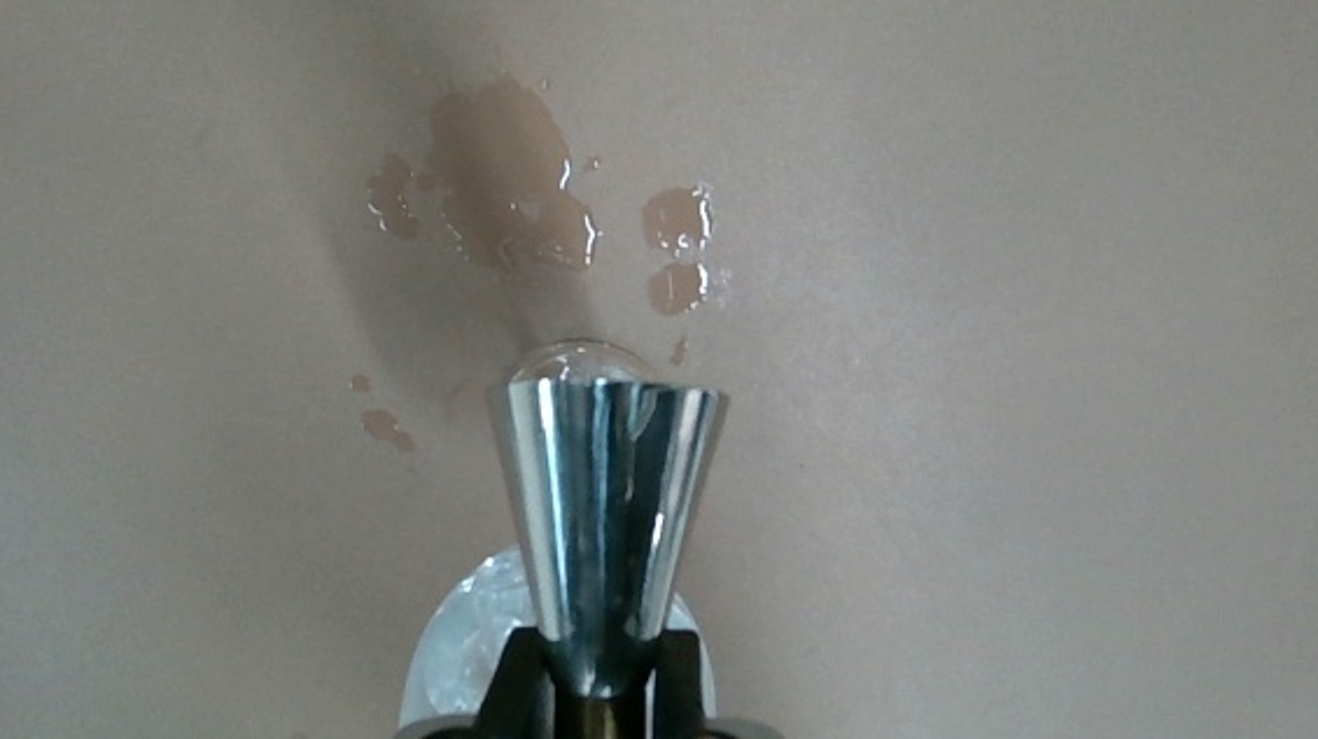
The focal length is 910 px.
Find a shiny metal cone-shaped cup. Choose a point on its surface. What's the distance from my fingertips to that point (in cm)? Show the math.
Where the fingertips would meet: pixel (601, 717), depth ~ 16.4 cm
Shiny metal cone-shaped cup: pixel (607, 458), depth ~ 13.6 cm
Ahead = object depth - fingertip depth = 13.6 - 16.4 = -2.8 cm
Right of the fingertips ~ 0.3 cm
Down from the fingertips ~ -5.0 cm
Straight-line distance = sqrt(ahead**2 + right**2 + down**2) = sqrt((-2.8)**2 + 0.3**2 + (-5.0)**2) = 5.7 cm
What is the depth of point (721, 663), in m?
0.410
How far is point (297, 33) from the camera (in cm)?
28.6
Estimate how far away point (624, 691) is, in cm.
14.2
